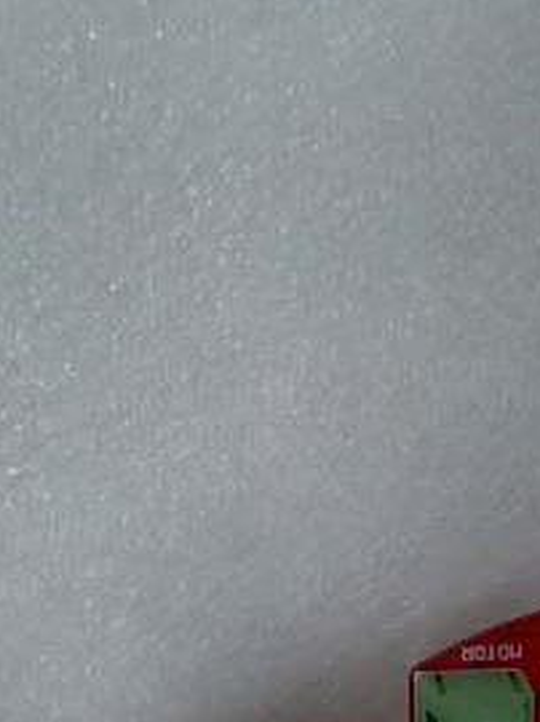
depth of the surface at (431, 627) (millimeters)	113
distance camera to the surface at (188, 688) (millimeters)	112
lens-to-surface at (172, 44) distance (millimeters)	101
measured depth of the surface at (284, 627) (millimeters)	111
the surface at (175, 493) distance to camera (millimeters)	108
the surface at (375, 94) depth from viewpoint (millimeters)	103
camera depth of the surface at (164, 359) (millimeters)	106
